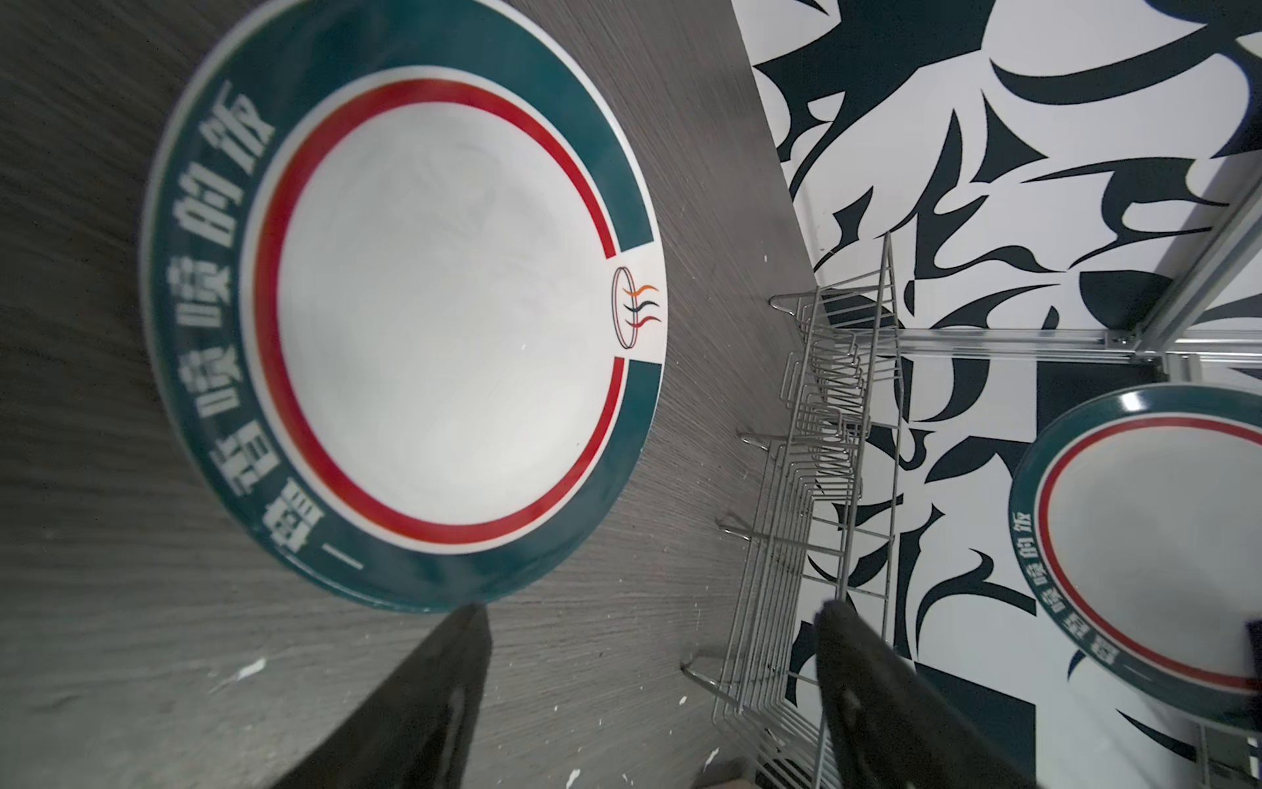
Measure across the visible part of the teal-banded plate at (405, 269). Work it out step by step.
True span ≈ 20.2 cm
Edge pixels: (142, 305), (666, 305)
Apparent span = 666 - 142 = 524 px
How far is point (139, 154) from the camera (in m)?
0.104
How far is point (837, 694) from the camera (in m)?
0.084
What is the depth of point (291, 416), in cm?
12.1
